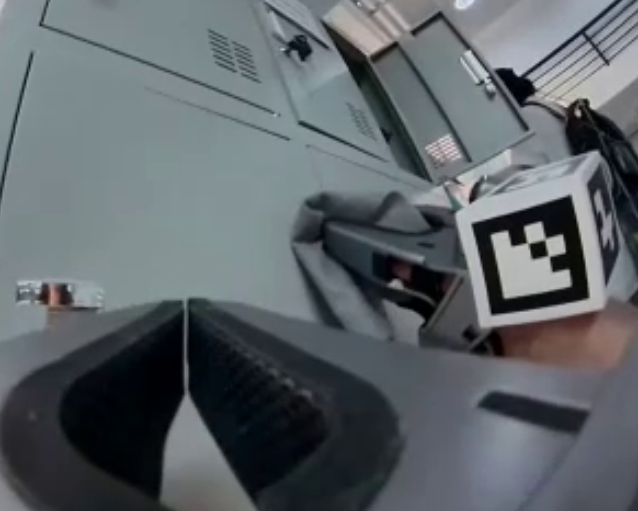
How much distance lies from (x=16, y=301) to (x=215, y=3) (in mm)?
414

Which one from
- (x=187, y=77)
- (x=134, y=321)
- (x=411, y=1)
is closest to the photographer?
(x=134, y=321)

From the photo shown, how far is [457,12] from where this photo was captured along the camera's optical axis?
4.634 metres

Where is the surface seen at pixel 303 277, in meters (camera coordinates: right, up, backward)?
(-0.012, -0.018, -0.281)

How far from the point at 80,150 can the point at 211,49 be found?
0.692 feet

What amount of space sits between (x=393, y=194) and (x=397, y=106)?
29.04 inches

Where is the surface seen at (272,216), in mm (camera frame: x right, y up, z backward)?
(-36, 31, -273)

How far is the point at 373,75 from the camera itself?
91.6 cm

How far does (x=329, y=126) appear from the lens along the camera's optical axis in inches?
17.26

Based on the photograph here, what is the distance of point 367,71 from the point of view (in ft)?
3.027

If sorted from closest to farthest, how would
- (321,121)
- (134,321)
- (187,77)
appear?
(134,321) → (187,77) → (321,121)

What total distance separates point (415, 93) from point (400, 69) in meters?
0.093

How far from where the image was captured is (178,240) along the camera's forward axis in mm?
191

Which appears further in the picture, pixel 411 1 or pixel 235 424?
pixel 411 1

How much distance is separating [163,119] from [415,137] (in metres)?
0.794

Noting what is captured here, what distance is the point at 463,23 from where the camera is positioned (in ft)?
15.173

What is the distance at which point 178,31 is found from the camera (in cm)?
24.9

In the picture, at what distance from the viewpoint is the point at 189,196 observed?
207mm

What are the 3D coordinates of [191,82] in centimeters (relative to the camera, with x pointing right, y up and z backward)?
(-10.2, 14.6, -24.1)

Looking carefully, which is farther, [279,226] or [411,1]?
[411,1]

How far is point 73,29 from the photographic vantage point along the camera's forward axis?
0.151 m

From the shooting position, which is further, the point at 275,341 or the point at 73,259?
the point at 73,259

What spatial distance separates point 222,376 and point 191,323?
20 millimetres
